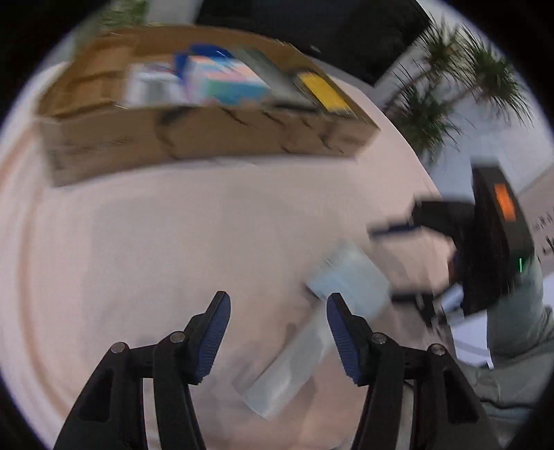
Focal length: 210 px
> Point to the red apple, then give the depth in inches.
Can't see any red apple
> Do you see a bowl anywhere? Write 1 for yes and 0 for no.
0
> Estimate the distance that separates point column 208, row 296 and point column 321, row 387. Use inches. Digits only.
5
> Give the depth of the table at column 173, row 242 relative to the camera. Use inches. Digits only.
7
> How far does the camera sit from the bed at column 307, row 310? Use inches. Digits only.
No bed in view
